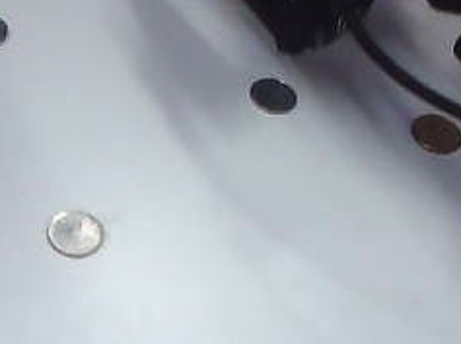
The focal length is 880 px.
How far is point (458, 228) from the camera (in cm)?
32.0
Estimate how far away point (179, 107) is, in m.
0.33
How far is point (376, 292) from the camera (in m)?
0.30
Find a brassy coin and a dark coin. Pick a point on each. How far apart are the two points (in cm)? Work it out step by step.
Brassy coin: pixel (436, 135), depth ≈ 34.4 cm
Dark coin: pixel (273, 96), depth ≈ 34.2 cm
Difference across the image ≈ 6.5 cm
Depth difference = 34.4 − 34.2 = 0.2 cm
Distance = √(difference across the image² + depth difference²) = √(6.5² + 0.2²) = 6.5 cm
